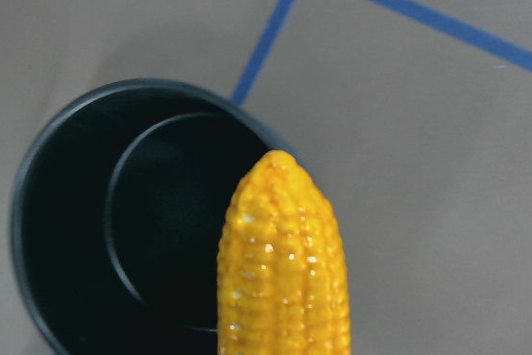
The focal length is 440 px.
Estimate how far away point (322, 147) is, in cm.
29.0
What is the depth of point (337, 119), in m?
0.287
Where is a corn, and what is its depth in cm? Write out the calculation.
Position in the image: (282, 281)
Edges: (217, 273), (346, 273)
Size in pixels = 346 − 217 = 129 px
Actual size ≈ 4.0 cm
Distance = focal length × actual size / size in pixels = 440 × 4.0 / 129 = 13.6 cm
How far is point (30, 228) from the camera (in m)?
0.255
